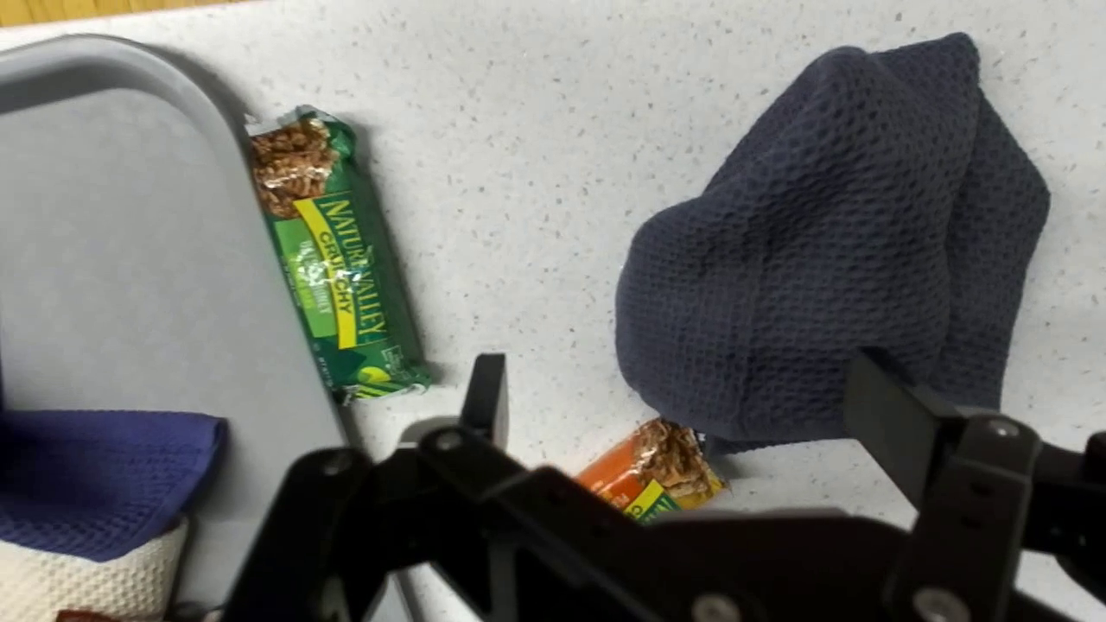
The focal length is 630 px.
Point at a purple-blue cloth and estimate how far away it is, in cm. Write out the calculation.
Location: (101, 467)
Opposite edges: (112, 411), (112, 558)
Apparent span = 558 - 411 = 147 px
Physical span: about 7.3 cm
Distance = focal length * physical span / apparent span = 630 * 7.3 / 147 = 31.3 cm
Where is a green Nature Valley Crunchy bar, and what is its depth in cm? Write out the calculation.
Location: (324, 217)
Opposite edges: (288, 115), (385, 394)
Apparent span = sqrt((385 - 288)^2 + (394 - 115)^2) = 295 px
Physical span: about 12.7 cm
Distance = focal length * physical span / apparent span = 630 * 12.7 / 295 = 27.1 cm
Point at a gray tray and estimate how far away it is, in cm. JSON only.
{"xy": [148, 312], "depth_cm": 30.0}
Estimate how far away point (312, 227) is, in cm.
26.5
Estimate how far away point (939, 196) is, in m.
0.212
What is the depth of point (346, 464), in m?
0.106
